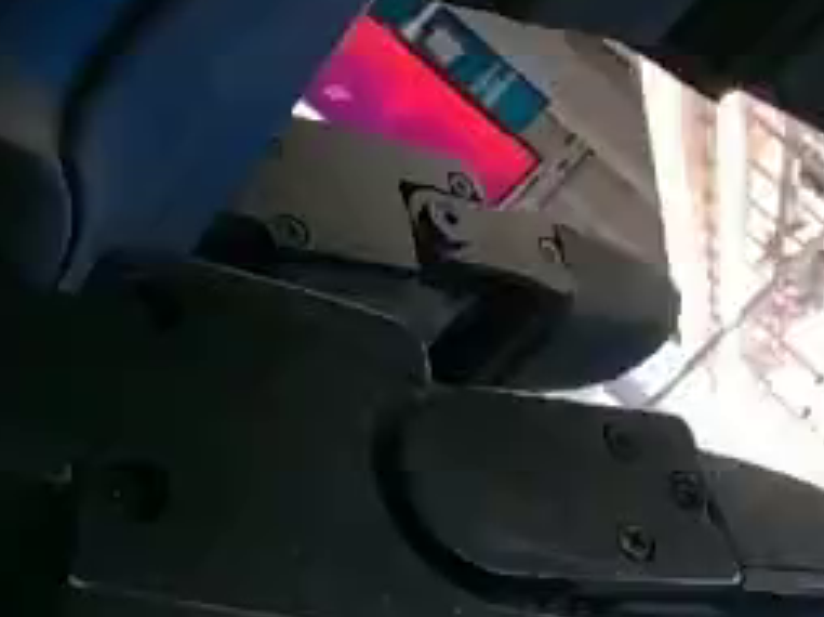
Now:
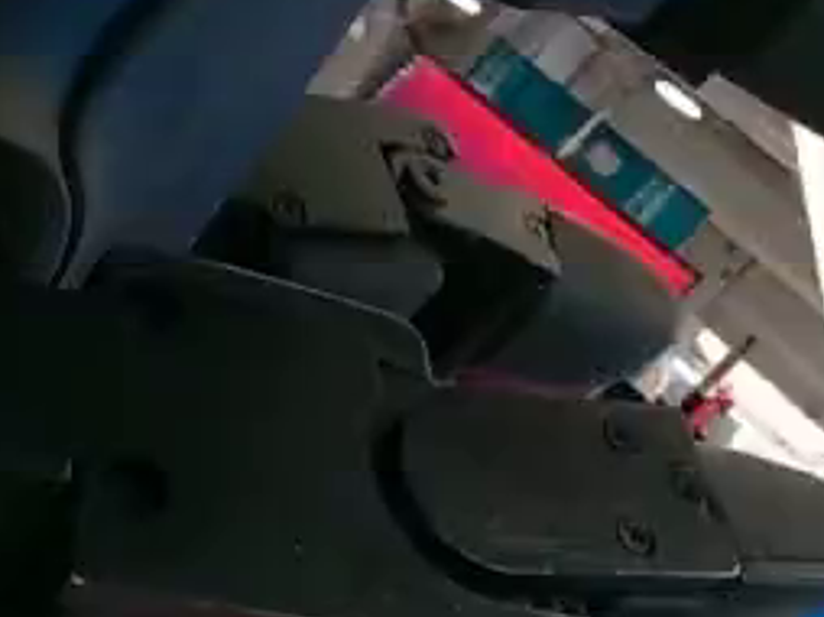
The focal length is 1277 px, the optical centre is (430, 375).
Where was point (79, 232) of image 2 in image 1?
on the gripper
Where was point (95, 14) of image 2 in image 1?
on the gripper
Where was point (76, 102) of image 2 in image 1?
on the gripper
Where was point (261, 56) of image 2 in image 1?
on the gripper
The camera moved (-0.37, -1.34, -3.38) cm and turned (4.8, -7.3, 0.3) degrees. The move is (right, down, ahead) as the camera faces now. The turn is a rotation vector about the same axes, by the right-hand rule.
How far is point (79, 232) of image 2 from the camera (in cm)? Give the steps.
Same point in image 1: it moves with the camera, so can't triangulate
Depth ~ 7.6 cm
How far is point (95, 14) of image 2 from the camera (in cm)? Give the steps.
Same point in image 1: it moves with the camera, so can't triangulate
Depth ~ 6.6 cm
